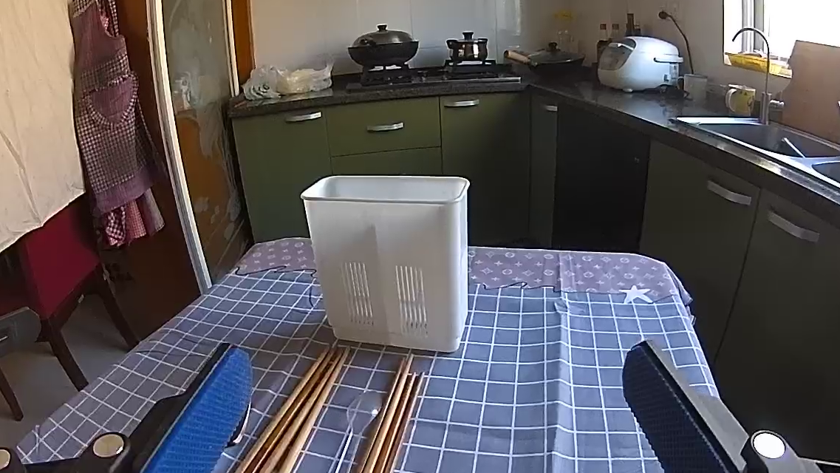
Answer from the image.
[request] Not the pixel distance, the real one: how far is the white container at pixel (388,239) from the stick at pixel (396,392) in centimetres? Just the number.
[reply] 13.4
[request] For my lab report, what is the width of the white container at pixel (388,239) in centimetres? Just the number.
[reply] 14.1
